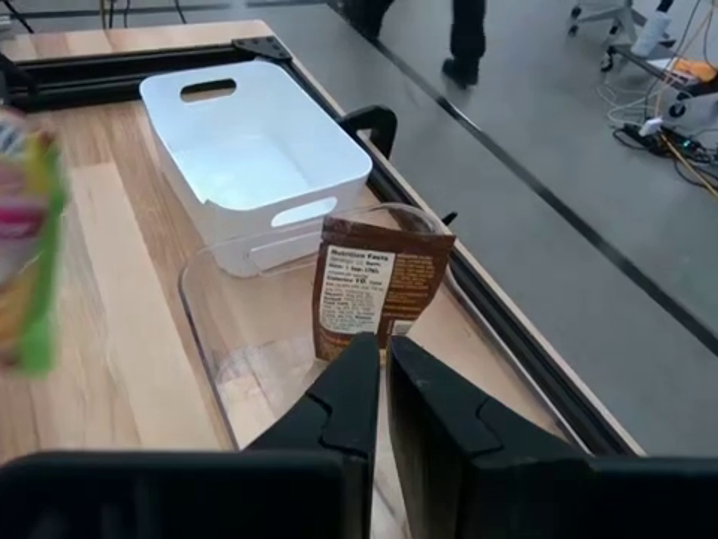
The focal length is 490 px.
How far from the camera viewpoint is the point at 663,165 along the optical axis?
8.043 ft

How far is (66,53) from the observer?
57.1 cm

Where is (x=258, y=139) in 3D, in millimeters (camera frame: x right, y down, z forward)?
(-108, -137, 513)

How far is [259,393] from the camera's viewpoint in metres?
0.338

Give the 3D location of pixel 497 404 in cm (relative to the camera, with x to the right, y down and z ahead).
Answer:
(2.0, 2.0, 7.2)

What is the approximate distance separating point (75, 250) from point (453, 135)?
2.147 meters

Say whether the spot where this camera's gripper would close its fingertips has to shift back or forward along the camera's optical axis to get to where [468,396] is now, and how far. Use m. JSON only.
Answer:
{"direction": "back", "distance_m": 0.035}

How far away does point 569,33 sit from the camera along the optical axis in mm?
3497

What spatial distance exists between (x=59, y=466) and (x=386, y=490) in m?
0.306

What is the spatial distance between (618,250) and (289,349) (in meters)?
1.918

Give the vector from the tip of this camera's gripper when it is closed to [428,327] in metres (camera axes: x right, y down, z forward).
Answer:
(0.051, 0.028, 0.293)

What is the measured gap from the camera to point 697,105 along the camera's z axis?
2961 millimetres

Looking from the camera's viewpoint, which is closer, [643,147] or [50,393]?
[50,393]

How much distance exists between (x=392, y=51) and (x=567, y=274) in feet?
5.789

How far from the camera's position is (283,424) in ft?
0.212

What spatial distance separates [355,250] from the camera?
0.289 meters

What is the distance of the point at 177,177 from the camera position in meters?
0.413

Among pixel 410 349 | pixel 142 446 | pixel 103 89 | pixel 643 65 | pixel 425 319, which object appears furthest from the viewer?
pixel 643 65

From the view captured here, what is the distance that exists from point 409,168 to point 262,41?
1491 mm

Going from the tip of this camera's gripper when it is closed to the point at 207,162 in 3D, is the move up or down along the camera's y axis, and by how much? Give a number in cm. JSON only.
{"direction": "up", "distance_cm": 12.6}

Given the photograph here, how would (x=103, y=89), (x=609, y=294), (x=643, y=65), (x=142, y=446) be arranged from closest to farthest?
(x=142, y=446) → (x=103, y=89) → (x=609, y=294) → (x=643, y=65)

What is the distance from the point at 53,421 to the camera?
11.72 inches

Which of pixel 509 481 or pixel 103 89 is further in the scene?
pixel 103 89

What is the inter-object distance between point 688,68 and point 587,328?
6.738 feet

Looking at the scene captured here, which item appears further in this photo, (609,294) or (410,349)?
(609,294)

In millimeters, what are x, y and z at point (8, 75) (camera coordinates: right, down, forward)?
(-368, -203, 491)

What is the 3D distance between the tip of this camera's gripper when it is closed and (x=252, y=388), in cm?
25.1
